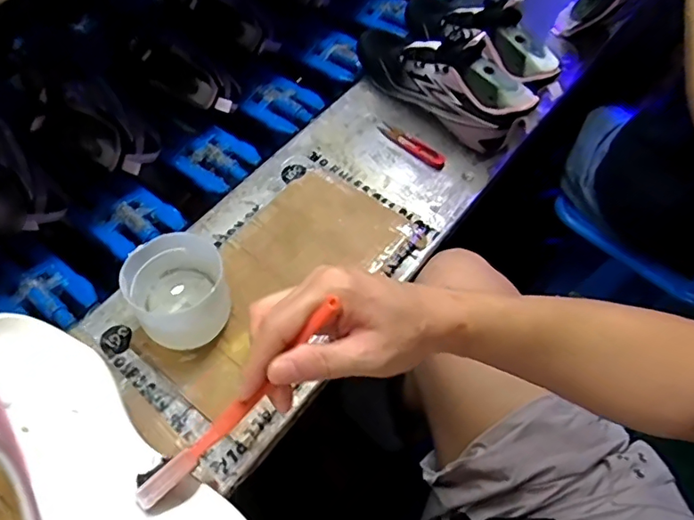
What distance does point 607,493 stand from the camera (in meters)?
0.493

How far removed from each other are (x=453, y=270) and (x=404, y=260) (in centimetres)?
5.6

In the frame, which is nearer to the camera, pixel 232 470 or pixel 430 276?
pixel 232 470

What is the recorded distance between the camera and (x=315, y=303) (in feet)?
0.998

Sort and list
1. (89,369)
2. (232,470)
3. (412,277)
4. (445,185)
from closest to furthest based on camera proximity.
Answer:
(89,369) → (232,470) → (412,277) → (445,185)

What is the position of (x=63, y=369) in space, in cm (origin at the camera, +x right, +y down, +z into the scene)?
(-19.3, 7.4, 34.4)

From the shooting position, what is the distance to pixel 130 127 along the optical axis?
2.130ft

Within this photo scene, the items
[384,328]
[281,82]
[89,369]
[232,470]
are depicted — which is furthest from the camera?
[281,82]

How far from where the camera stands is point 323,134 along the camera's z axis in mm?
698

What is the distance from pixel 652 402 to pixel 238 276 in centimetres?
38.9

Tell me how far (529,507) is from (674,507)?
128 millimetres

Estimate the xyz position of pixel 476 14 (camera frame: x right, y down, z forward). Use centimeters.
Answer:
(16.5, -31.9, 70.8)

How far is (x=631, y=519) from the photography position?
0.481 meters

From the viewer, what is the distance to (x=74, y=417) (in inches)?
12.97

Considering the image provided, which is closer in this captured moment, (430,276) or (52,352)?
(52,352)

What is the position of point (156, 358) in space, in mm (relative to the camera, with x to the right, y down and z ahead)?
(-194, 99, 519)

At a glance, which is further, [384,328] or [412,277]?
[412,277]

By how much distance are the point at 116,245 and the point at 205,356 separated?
207 millimetres

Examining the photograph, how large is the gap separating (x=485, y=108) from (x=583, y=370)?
0.384m

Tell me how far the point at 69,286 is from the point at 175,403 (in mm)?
213

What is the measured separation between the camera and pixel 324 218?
0.611 metres

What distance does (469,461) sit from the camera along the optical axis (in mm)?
541

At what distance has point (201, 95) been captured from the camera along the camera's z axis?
26.63 inches
